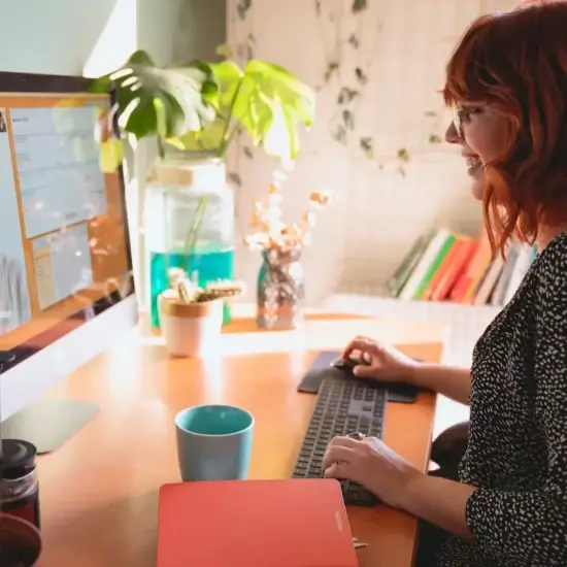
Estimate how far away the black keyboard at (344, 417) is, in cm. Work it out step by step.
Edge pixels: (345, 376), (346, 504)
Real span ≈ 19.2 cm
Span in the image = √((346 - 345)² + (504 - 376)²) = 128 px
Focal length ≈ 780 px
Depth = focal length × real span / span in the image = 780 × 19.2 / 128 = 117.0 cm
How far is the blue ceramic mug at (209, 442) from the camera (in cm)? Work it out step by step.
Edge pixels: (176, 440), (252, 440)
Real span ≈ 9.3 cm
Span in the image = 252 - 176 = 76 px
Depth = focal length × real span / span in the image = 780 × 9.3 / 76 = 95.4 cm
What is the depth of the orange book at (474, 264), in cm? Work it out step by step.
Edge pixels: (486, 234), (450, 300)
Real span ≈ 23.2 cm
Span in the image = √((486 - 450)² + (300 - 234)²) = 75 px
Depth = focal length × real span / span in the image = 780 × 23.2 / 75 = 241.3 cm
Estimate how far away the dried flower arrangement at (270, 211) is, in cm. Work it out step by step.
Edge pixels: (283, 173), (247, 244)
Real span ≈ 17.0 cm
Span in the image = √((283 - 247)² + (244 - 173)²) = 80 px
Depth = focal length × real span / span in the image = 780 × 17.0 / 80 = 165.8 cm
